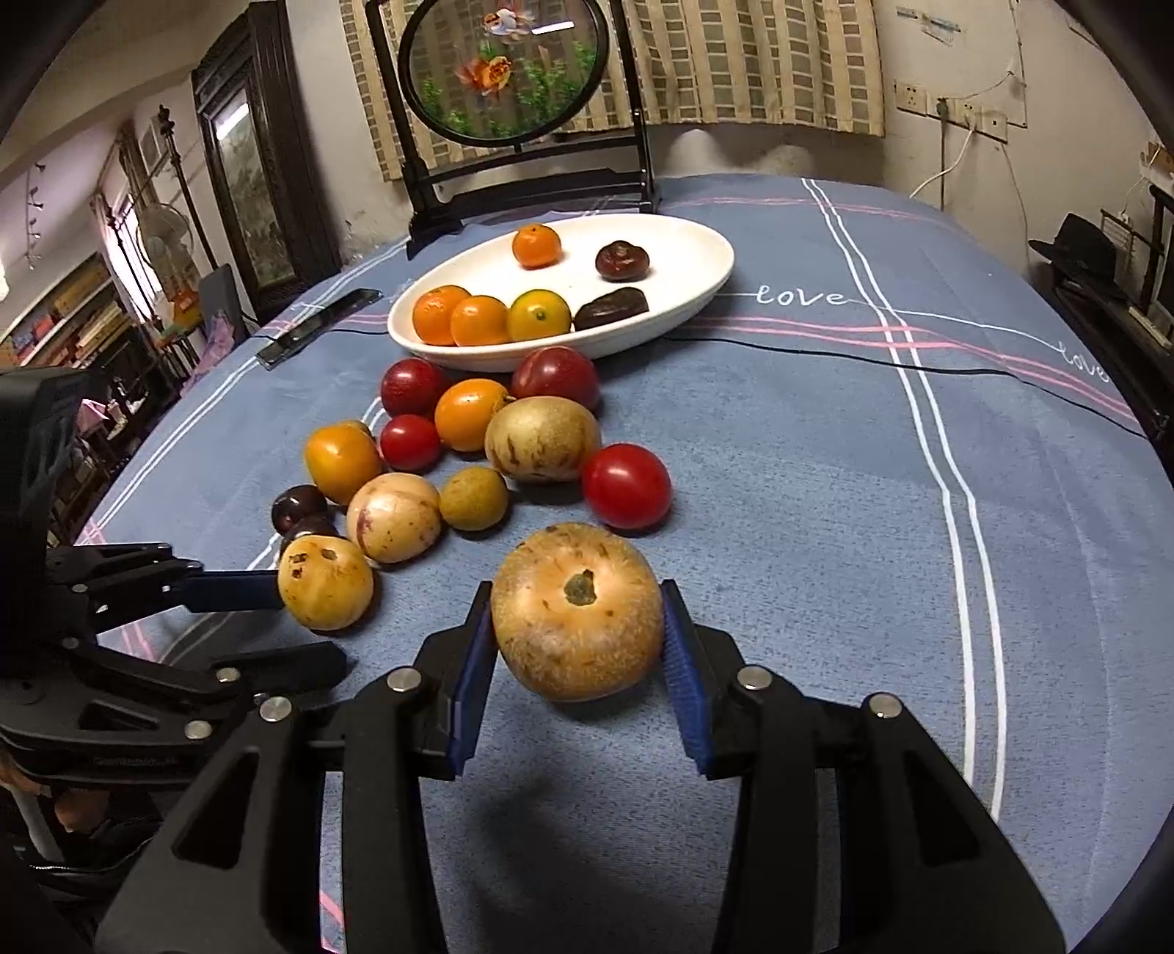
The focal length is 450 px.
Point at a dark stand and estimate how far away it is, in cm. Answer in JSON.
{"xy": [434, 216], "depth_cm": 58.0}
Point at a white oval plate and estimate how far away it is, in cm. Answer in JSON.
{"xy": [690, 260], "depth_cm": 30.8}
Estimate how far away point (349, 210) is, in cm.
132.5
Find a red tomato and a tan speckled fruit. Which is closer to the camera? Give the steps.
Red tomato: pixel (625, 478), depth ~ 15.4 cm
Tan speckled fruit: pixel (577, 594), depth ~ 9.9 cm
Compare the depths: 9.9 < 15.4
Answer: tan speckled fruit
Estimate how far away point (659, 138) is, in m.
0.906
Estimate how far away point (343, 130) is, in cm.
106.1
